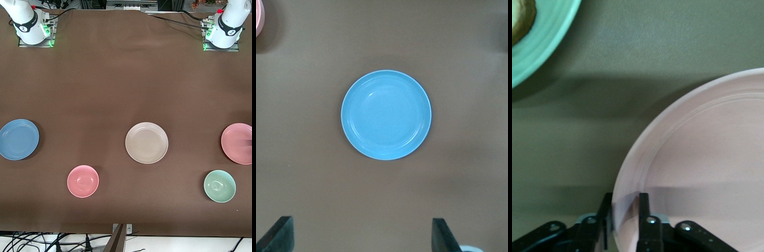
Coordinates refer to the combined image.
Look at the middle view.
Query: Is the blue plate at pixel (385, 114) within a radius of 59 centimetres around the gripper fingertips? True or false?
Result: True.
